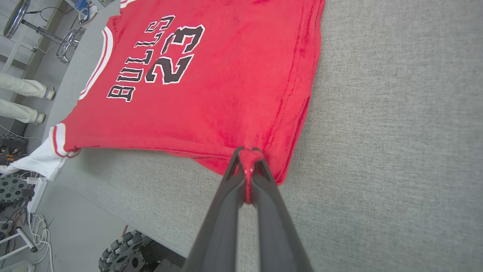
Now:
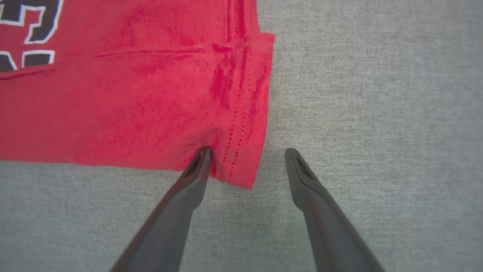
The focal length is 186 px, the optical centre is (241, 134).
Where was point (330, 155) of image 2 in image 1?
[367, 118]
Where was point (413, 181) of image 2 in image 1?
[443, 142]
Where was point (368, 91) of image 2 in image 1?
[402, 74]
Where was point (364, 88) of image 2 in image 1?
[399, 71]
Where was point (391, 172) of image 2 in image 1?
[421, 133]
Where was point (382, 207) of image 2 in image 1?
[412, 160]
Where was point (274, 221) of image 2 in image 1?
[319, 162]
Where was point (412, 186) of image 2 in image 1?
[442, 146]
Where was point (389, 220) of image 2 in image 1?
[419, 172]
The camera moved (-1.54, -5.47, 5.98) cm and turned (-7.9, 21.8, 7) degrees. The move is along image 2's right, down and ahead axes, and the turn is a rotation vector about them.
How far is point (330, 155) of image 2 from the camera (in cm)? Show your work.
In image 1: (367, 118)
Lens distortion: small
With the camera's turn undone = (367, 118) rotated by (7.9, -21.8, -7) degrees = (280, 87)
Disparity in y = 87 - 155 = -68 px
Pixels from centre = 87 - 134 = -47 px
Depth = (focal length · move down - pixels from centre · move ahead) / disparity = (186 · (-5.47) - (-47) · 5.98) / (-68) = (-1017.42 - (-281.06)) / (-68) = -736.36 / (-68) = 10.8 cm
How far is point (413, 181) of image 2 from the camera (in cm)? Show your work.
In image 1: (443, 142)
Lens distortion: too large to triangulate
Depth by eye ≈ 10.2 cm
